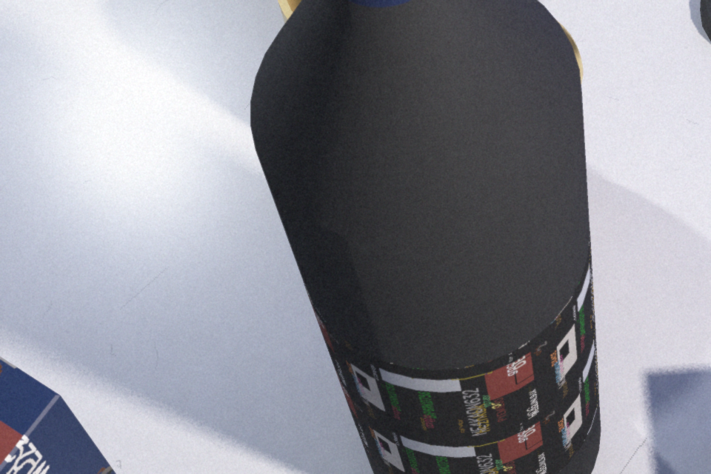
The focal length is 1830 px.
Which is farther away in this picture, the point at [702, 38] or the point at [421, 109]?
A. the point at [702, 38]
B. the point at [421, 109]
A.
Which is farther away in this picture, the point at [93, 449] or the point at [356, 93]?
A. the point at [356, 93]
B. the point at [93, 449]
B.
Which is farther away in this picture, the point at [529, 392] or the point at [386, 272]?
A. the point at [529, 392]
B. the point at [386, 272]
A.
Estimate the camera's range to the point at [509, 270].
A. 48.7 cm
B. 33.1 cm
A.
